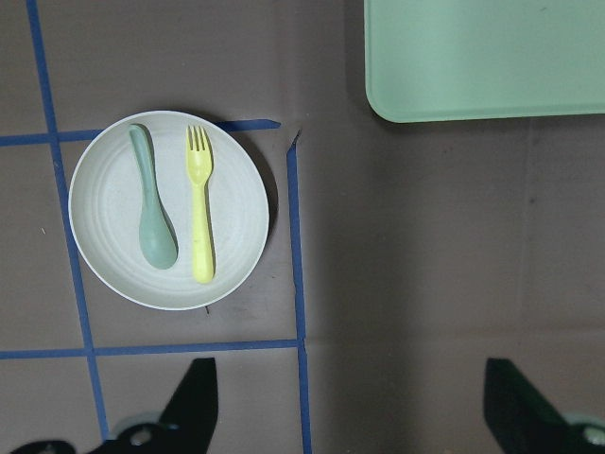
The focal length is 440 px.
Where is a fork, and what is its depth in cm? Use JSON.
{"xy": [198, 148], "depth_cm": 42.9}
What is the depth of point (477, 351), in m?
0.48
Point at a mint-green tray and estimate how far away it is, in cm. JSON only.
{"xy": [446, 59], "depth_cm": 42.1}
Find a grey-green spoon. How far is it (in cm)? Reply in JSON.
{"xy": [156, 240], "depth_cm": 45.5}
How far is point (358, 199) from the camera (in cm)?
45.0
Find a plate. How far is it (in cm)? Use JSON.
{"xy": [106, 198], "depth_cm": 45.0}
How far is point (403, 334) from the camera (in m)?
0.48
